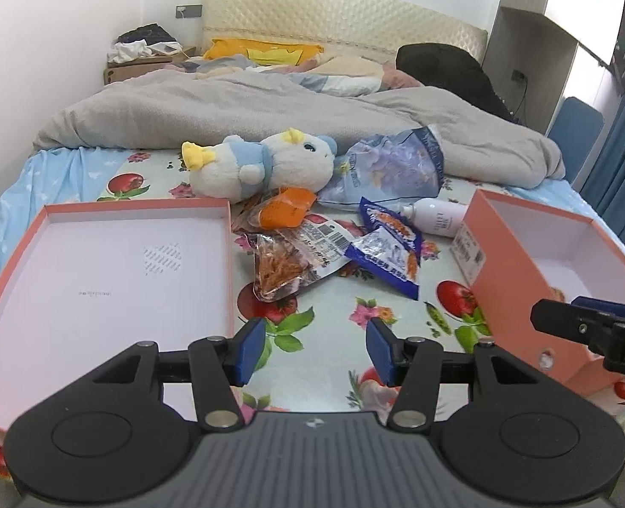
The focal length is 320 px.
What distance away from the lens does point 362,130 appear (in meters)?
0.612

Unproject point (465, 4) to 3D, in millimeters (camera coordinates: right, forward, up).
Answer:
(1008, 1432, 1653)

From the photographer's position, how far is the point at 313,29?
154.2cm

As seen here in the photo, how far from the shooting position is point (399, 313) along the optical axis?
0.377 meters

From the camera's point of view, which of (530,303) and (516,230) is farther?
(516,230)

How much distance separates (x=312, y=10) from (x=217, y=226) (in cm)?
172.7

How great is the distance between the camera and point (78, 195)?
43.2 centimetres

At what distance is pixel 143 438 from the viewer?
0.160ft

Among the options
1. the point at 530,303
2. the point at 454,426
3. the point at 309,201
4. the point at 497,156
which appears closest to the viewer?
the point at 454,426

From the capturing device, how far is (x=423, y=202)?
1.615ft

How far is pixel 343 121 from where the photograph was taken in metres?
0.637

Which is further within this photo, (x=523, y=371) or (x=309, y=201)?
(x=309, y=201)

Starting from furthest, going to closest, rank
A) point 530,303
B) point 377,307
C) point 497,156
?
1. point 497,156
2. point 377,307
3. point 530,303

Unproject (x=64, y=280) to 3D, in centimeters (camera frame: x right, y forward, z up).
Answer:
(-31.6, 31.3, -3.4)

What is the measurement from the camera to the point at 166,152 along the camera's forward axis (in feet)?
1.934

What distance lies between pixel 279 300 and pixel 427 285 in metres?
0.207

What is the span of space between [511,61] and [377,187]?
2.112m

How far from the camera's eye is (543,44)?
1387mm

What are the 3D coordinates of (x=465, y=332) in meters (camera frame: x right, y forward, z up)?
(0.195, 0.365, -0.101)

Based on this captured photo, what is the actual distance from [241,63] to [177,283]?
1.031m

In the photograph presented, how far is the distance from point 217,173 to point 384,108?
0.631 metres

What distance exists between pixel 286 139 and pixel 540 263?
20.62 inches

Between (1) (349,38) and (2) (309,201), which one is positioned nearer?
(2) (309,201)
